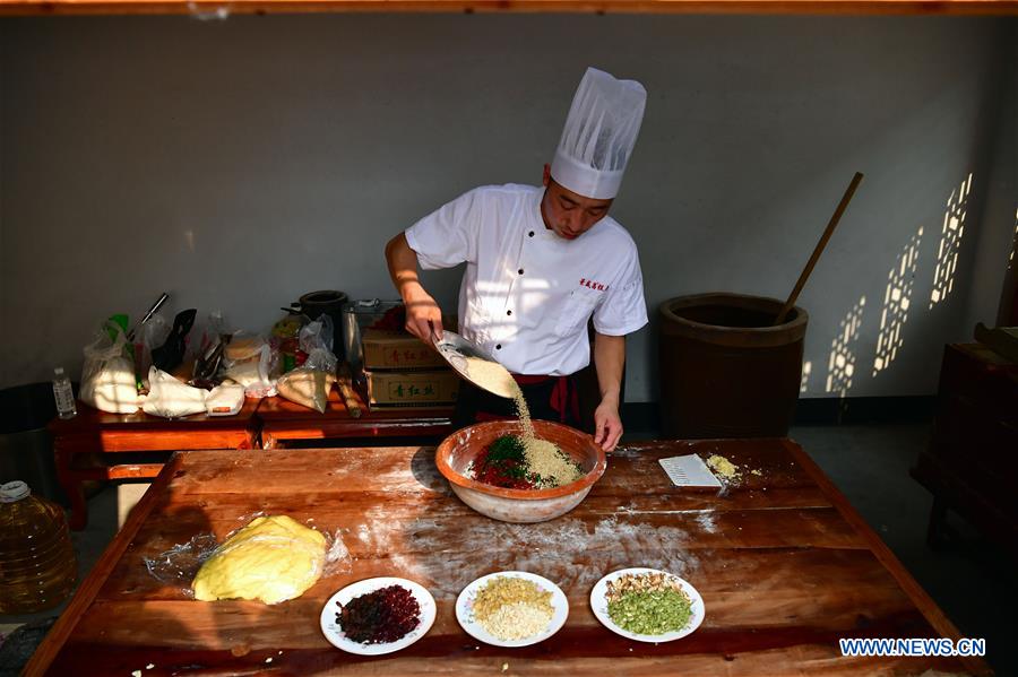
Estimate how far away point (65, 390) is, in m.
3.69
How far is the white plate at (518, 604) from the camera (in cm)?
175.1
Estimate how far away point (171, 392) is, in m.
3.72
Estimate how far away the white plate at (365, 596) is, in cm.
173.3
